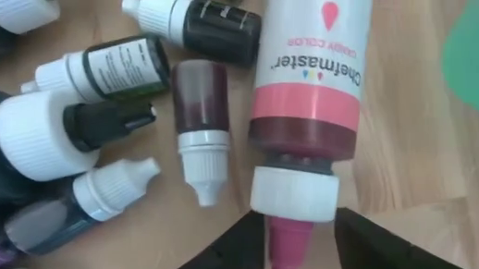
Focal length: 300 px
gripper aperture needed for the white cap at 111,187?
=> 1.5 cm
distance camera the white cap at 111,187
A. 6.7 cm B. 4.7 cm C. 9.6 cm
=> C. 9.6 cm
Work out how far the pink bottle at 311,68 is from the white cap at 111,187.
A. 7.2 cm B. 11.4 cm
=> A. 7.2 cm
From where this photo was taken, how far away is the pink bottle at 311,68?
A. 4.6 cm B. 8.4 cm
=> B. 8.4 cm
